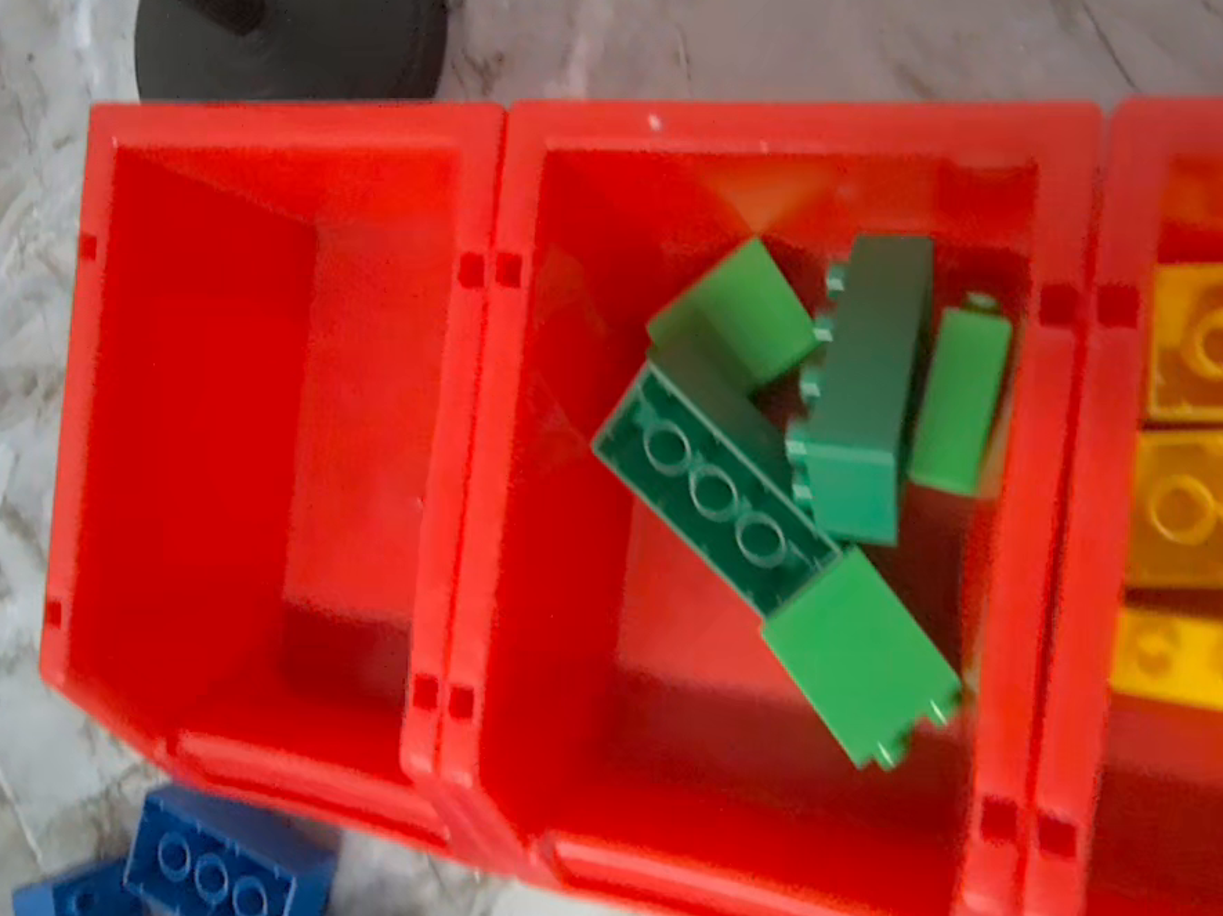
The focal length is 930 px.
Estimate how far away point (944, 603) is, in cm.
24.4
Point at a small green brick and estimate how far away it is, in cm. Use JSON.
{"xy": [874, 676], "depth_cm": 21.9}
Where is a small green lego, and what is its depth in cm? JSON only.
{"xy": [688, 441], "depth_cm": 22.9}
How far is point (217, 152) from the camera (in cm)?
23.0
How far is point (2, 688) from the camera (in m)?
0.355
